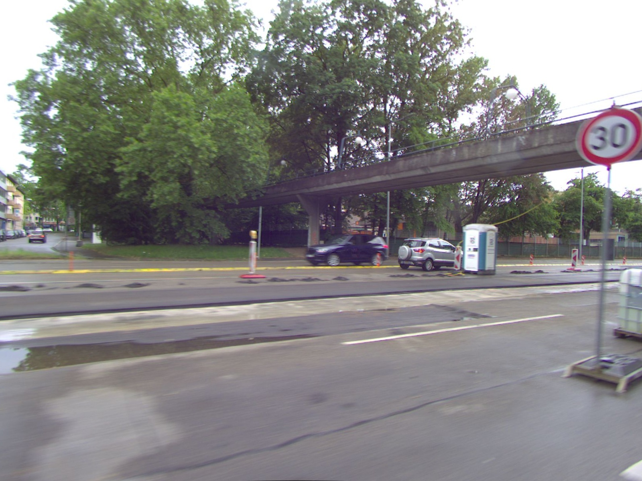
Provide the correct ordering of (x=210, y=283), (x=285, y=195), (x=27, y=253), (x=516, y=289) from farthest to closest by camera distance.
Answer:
(x=285, y=195)
(x=27, y=253)
(x=516, y=289)
(x=210, y=283)

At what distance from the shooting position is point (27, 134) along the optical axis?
27.8 m

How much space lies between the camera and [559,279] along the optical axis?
17015mm

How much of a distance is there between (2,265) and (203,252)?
14301 millimetres

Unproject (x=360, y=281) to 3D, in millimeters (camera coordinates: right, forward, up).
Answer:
(1293, 13172, -1305)

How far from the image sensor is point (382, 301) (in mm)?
9723

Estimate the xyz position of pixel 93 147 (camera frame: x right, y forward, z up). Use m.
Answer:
(-17.57, 29.65, 6.89)

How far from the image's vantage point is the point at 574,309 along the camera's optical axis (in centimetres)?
951

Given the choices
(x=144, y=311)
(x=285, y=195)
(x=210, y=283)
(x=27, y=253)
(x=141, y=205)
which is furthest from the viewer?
(x=141, y=205)

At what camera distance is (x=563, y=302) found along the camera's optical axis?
10.5m

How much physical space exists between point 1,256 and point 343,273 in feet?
50.7

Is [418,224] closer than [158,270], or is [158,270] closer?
[158,270]

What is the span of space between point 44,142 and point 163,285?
21916 mm

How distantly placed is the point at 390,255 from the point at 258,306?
1206 centimetres

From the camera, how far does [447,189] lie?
112 feet

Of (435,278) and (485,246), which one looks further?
(485,246)

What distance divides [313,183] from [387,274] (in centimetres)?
1441

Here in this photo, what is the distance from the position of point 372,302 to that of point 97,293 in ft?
21.1

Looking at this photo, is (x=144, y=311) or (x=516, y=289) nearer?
(x=144, y=311)

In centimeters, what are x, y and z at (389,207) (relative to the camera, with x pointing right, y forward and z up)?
(545, 3194, 253)

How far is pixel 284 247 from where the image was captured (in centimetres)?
3283

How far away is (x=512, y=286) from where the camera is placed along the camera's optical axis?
1420cm

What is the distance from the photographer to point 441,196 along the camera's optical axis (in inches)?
1372
